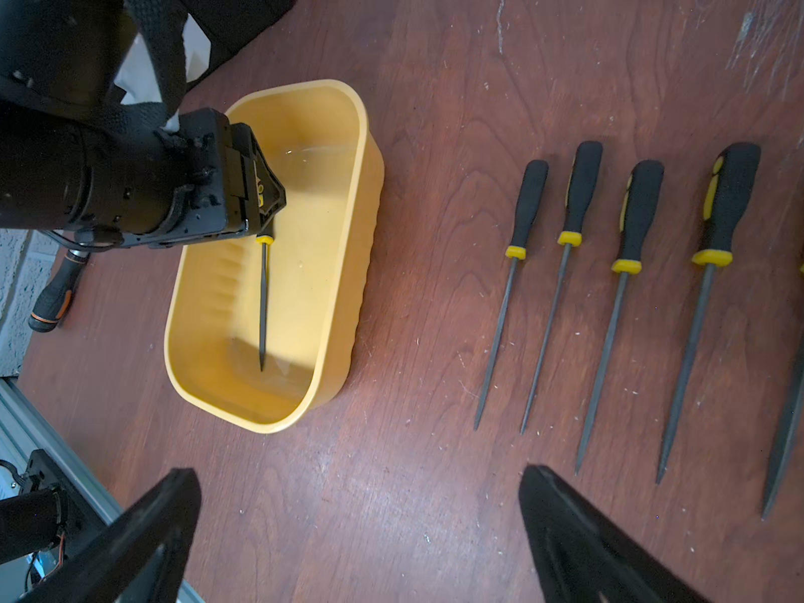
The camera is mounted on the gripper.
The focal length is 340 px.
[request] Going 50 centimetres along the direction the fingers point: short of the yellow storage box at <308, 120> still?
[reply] nope
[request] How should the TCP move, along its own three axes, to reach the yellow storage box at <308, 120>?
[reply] left: 4.8 centimetres; up: 8.4 centimetres; forward: 26.2 centimetres
